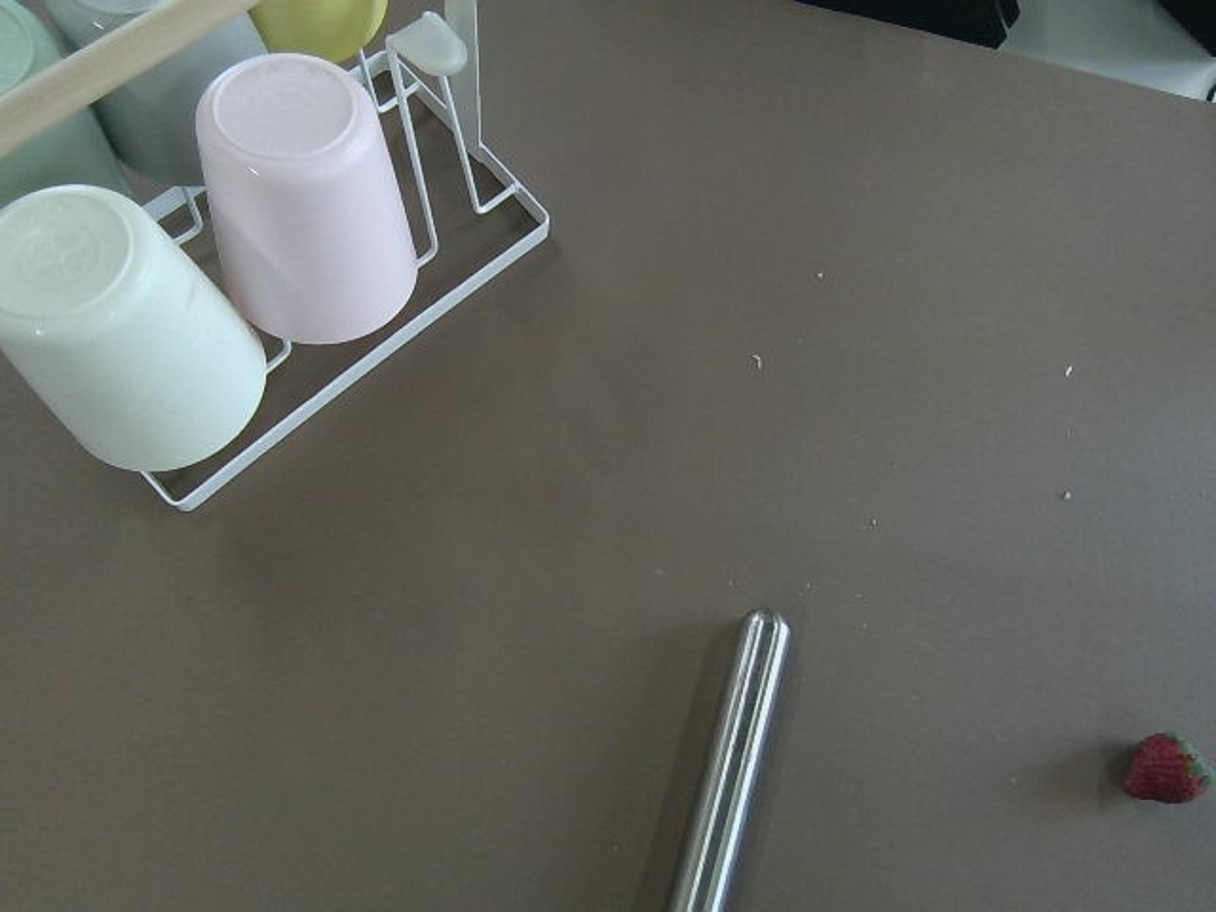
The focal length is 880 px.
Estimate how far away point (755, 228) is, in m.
0.483
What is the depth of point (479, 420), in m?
0.434
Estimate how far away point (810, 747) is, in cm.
41.4
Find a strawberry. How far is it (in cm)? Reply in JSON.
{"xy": [1171, 774], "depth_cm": 40.9}
